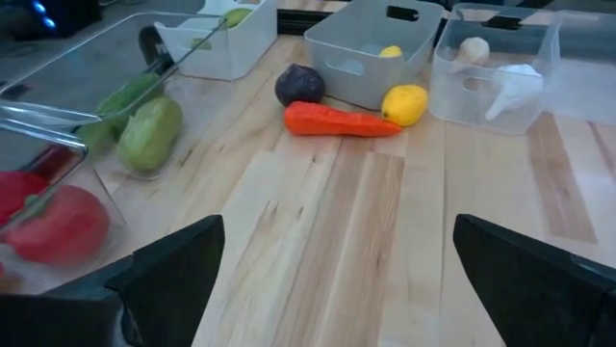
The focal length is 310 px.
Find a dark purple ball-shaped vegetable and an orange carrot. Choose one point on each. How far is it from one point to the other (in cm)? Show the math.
Dark purple ball-shaped vegetable: pixel (300, 83), depth: about 39.5 cm
Orange carrot: pixel (311, 119), depth: about 37.6 cm
Gap in the image plane: about 5.1 cm
Depth gap = 39.5 - 37.6 = 1.9 cm
Distance = sqrt(gap in the image plane^2 + depth gap^2) = sqrt(5.1^2 + 1.9^2) = 5.4 cm
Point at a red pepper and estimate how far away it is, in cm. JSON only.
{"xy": [56, 239], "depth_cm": 24.5}
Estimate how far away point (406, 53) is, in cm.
52.7
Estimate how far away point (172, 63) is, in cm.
52.1
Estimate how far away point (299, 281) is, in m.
0.269
